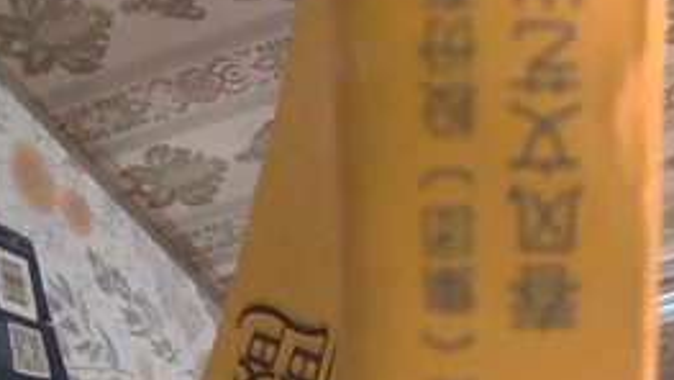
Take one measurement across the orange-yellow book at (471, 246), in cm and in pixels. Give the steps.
Actual size ≈ 1.5 cm
Opposite edges: (344, 246), (654, 246)
Size in pixels = 654 − 344 = 310 px
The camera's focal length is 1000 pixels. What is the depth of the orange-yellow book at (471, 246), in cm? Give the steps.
Depth = focal length × actual size / size in pixels = 1000 × 1.5 / 310 = 4.8 cm
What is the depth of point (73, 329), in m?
0.54
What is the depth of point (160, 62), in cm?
59.4
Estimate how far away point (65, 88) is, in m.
0.60
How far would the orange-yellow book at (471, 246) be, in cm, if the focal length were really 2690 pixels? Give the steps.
Depth = focal length × actual size / size in pixels = 2690 × 1.5 / 310 = 13.0 cm
